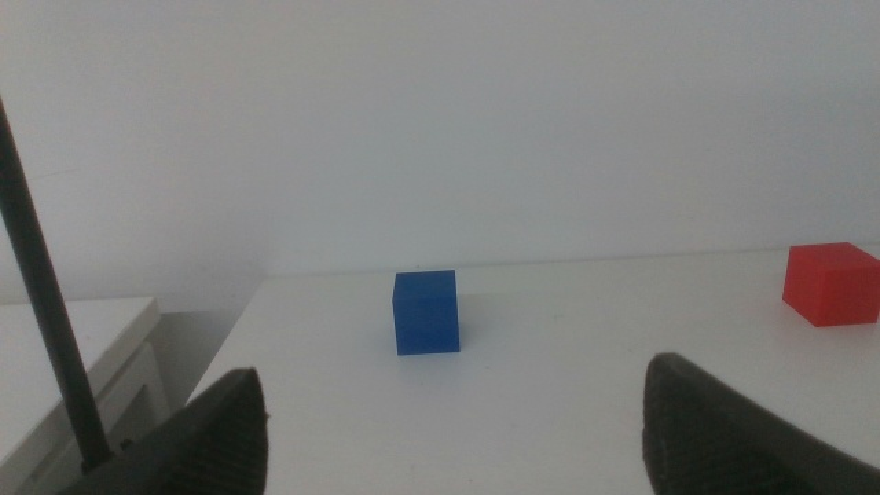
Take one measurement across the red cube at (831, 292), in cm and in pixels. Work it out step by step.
Physical size ~ 6.8 cm
Opposite edges: (831, 244), (831, 326)
Size in pixels = 326 - 244 = 82 px
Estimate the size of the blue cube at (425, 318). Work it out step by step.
Physical size ~ 6.9 cm
Opposite edges: (423, 271), (428, 353)
Size in pixels = sqrt((428 - 423)**2 + (353 - 271)**2) = 82 px
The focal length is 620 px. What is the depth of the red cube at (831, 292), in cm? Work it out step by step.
Distance from the camera = focal length * physical size / size in pixels = 620 * 6.8 / 82 = 51.4 cm
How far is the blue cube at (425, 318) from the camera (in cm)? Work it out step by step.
Distance from the camera = focal length * physical size / size in pixels = 620 * 6.9 / 82 = 52.2 cm
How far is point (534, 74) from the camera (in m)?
0.586
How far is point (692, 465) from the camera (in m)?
0.098
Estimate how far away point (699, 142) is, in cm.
60.9
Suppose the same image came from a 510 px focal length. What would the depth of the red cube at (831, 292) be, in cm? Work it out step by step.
Distance from the camera = focal length * physical size / size in pixels = 510 * 6.8 / 82 = 42.3 cm
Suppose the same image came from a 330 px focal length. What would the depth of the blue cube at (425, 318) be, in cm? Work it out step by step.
Distance from the camera = focal length * physical size / size in pixels = 330 * 6.9 / 82 = 27.8 cm
